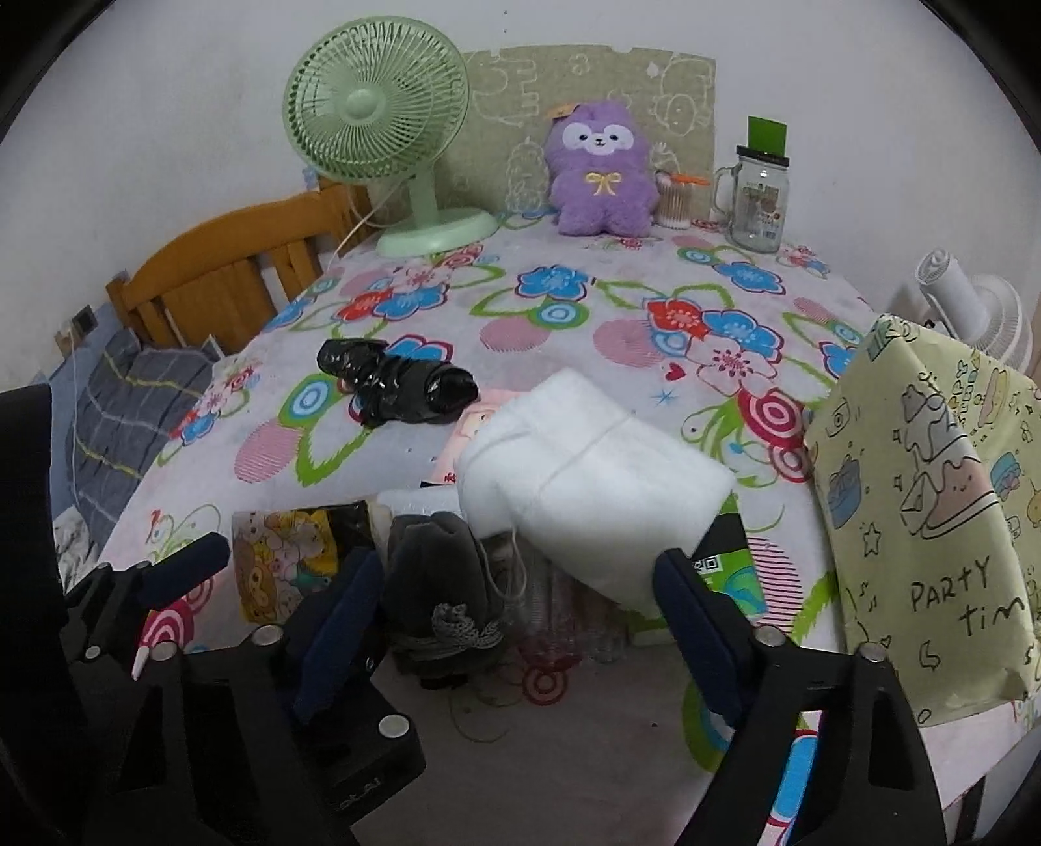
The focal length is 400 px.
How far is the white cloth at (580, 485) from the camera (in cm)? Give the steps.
Physical size ≈ 8.6 cm
Endpoints: (480, 428), (693, 550)
Size in pixels = √((693 − 480)² + (550 − 428)²) = 245 px
Depth = focal length × physical size / size in pixels = 400 × 8.6 / 245 = 14.0 cm
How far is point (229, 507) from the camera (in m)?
0.20
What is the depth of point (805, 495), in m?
0.17
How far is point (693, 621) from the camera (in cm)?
7.9
